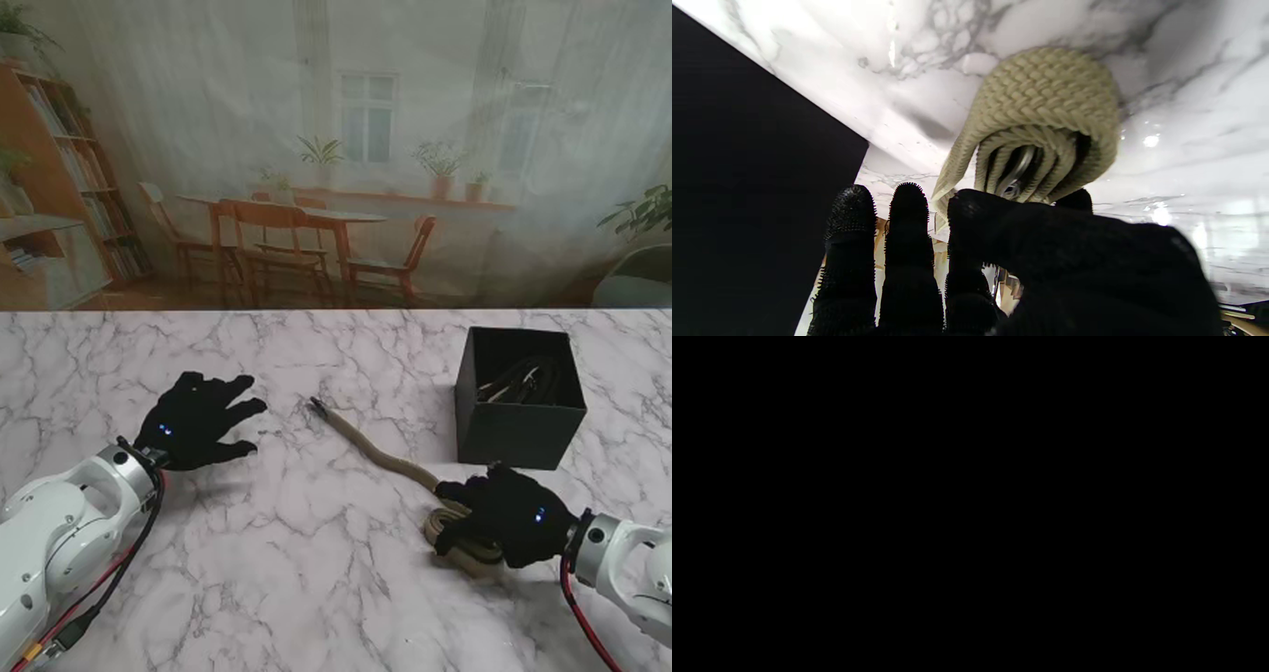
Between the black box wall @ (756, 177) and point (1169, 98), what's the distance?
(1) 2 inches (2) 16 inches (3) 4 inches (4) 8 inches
4
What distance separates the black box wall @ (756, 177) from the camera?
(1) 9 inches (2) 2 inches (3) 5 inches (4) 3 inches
3
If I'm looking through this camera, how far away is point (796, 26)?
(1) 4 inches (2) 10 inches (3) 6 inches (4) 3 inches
1
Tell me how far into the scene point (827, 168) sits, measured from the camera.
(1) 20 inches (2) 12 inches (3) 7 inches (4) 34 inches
3
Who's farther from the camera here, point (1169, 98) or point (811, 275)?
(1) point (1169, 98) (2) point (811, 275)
2
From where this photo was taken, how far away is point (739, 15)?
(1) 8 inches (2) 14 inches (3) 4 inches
3
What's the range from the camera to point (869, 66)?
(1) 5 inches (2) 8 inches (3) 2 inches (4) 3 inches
1
